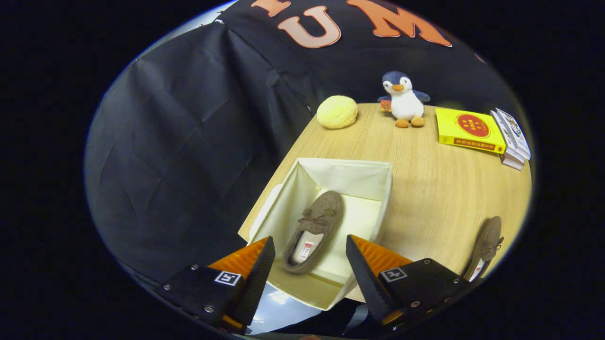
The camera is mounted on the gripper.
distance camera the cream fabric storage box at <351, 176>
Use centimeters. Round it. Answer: About 29 centimeters
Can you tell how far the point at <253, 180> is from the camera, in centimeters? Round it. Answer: About 96 centimeters
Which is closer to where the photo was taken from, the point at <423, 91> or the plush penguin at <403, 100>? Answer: The plush penguin at <403, 100>
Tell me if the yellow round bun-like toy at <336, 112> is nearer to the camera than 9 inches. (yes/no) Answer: No
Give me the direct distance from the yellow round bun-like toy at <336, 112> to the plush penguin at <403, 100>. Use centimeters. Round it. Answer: About 26 centimeters
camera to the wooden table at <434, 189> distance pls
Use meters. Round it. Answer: About 0.30 meters
